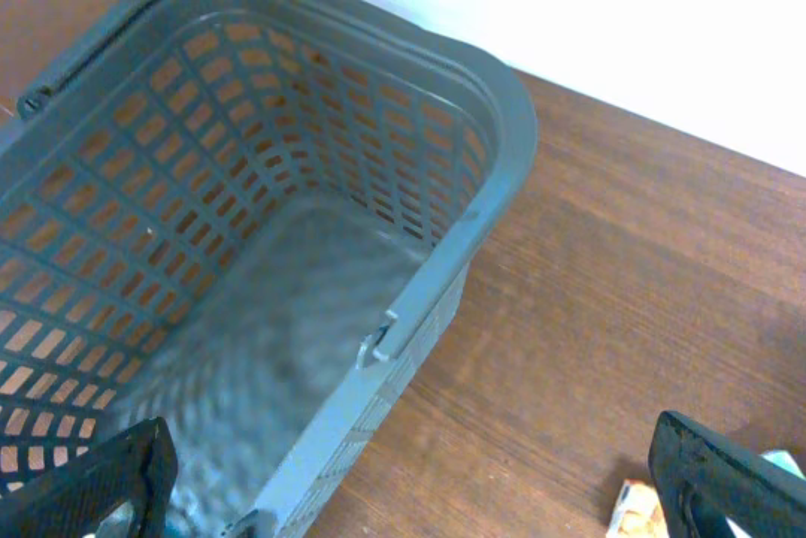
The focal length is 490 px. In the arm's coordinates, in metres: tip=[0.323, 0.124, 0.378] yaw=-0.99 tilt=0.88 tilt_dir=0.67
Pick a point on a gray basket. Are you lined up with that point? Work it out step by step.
Gray basket: at (290, 129)
Going straight down, the gripper lands at: (462, 475)
Offset right in the image: about -0.150 m
Offset up in the image: about 0.302 m
Image right, in the arm's axes = (cos(yaw), sin(yaw)) = (cos(-0.99), sin(-0.99)) = (0.549, -0.836)
Image up, in the arm's axes = (-sin(yaw), cos(yaw)) = (0.836, 0.549)
Move = offset right * image right + offset up * image up = -0.150 * (0.549, -0.836) + 0.302 * (0.836, 0.549) = (0.170, 0.291) m
Goal = tip + move = (0.323, 0.124) + (0.170, 0.291) = (0.493, 0.415) m
Distance to move = sqrt(0.170^2 + 0.291^2) = 0.337 m
Lined up (within 0.02 m)? 0.337 >= 0.02, so no
